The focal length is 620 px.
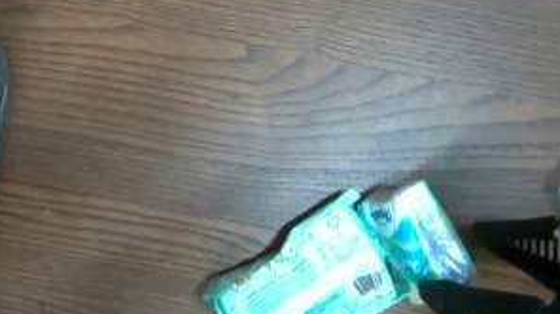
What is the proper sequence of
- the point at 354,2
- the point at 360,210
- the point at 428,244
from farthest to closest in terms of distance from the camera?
the point at 354,2 → the point at 360,210 → the point at 428,244

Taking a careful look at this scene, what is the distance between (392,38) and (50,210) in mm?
263

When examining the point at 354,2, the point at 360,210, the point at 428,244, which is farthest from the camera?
the point at 354,2

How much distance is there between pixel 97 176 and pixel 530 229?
27.4 cm

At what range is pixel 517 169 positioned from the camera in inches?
17.31

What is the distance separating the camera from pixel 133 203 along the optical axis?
0.410 metres

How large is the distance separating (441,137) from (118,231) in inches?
9.09

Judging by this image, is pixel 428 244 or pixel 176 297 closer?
pixel 428 244

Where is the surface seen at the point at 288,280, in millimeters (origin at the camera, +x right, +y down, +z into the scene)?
(4, 77, 389)

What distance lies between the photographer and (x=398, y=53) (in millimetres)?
436

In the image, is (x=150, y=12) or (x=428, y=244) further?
(x=150, y=12)

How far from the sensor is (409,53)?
437 mm

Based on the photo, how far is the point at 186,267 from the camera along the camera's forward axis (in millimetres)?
411

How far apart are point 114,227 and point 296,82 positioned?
15.8 cm

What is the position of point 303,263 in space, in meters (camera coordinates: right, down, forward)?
(0.014, 0.067, 0.394)

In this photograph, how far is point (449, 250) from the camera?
384 mm

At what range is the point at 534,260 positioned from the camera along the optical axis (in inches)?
15.01

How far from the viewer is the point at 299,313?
39.1 cm

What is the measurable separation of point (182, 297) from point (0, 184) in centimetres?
14.4

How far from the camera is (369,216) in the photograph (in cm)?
40.0

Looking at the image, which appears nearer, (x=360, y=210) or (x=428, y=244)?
(x=428, y=244)

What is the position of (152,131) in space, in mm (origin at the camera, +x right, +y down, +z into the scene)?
(-88, -18, 414)

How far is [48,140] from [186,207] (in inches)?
4.08
